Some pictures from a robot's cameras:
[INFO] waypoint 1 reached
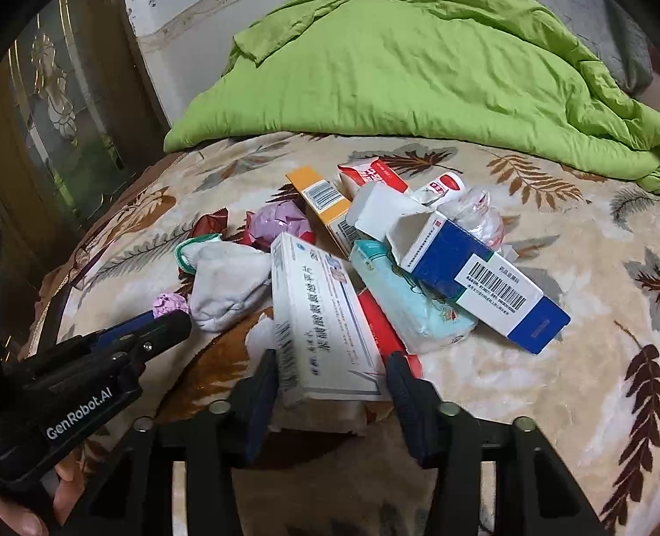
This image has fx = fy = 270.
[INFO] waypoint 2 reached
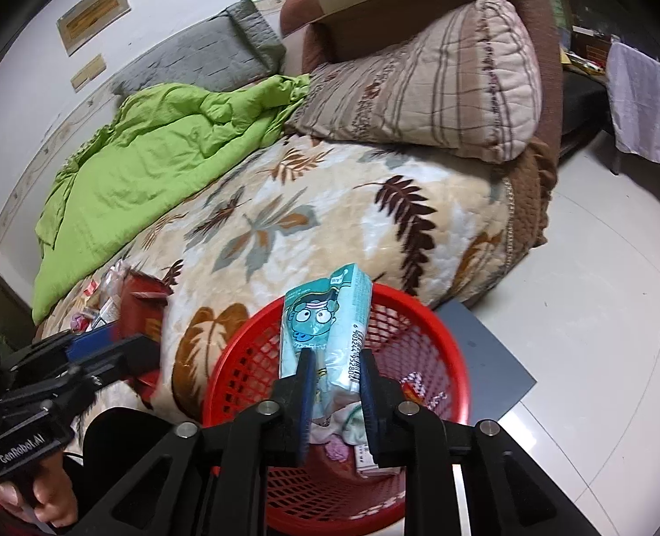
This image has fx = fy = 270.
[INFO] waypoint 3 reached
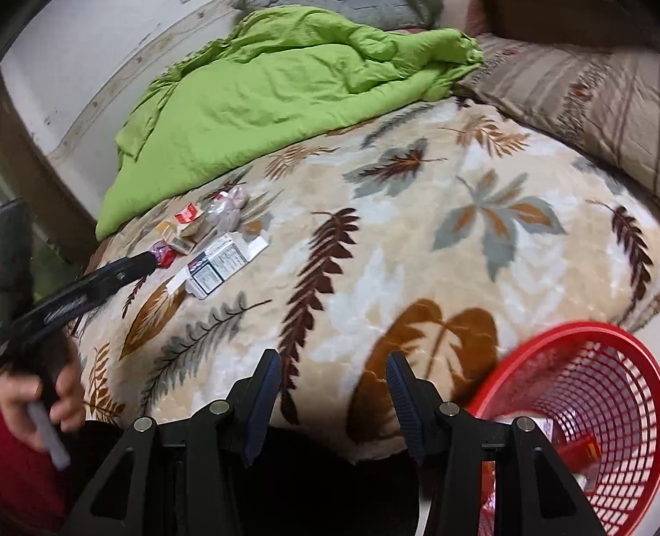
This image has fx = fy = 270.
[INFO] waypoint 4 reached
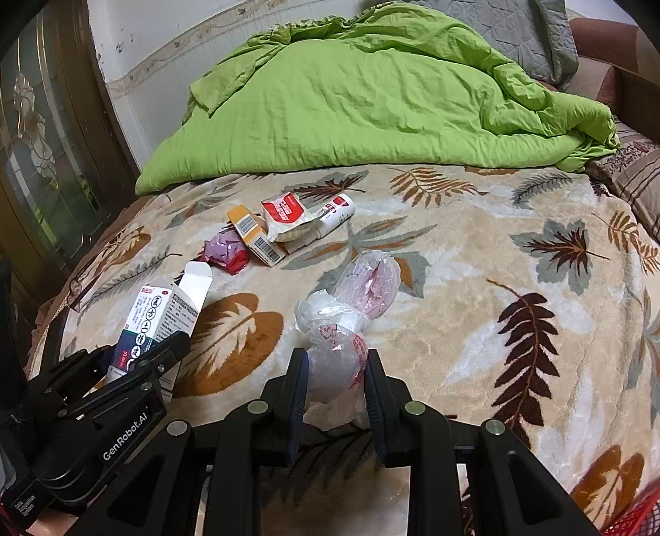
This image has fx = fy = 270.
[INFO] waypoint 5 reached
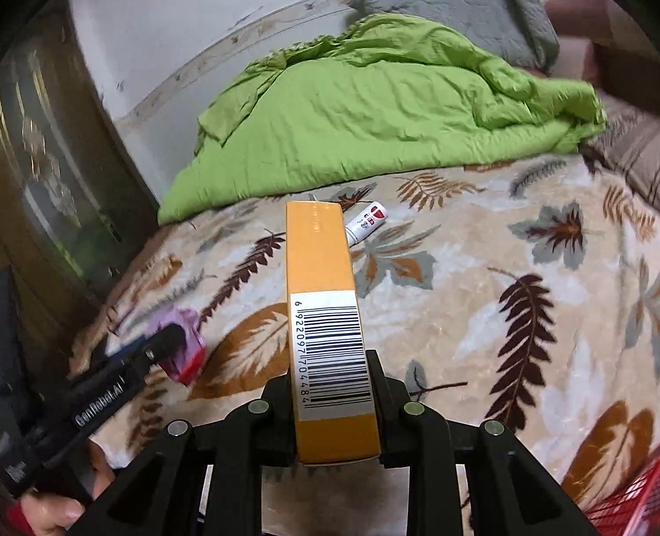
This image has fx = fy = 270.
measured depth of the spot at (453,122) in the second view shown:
275 millimeters.
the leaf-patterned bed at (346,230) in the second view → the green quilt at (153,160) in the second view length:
731 millimeters.
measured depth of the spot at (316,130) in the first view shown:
429 millimeters.
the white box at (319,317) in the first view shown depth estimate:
122 millimeters.
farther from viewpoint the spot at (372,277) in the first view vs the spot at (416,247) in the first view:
The spot at (372,277) in the first view.
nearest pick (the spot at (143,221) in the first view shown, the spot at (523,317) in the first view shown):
The spot at (523,317) in the first view shown.
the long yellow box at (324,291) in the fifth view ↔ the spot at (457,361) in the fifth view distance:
154 millimeters.
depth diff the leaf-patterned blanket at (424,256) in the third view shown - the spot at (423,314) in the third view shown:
31 millimeters.
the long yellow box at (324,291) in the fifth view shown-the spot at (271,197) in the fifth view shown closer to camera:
The long yellow box at (324,291) in the fifth view shown.
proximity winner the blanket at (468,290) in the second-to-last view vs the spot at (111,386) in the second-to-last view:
The spot at (111,386) in the second-to-last view.
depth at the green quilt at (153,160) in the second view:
657 millimeters.
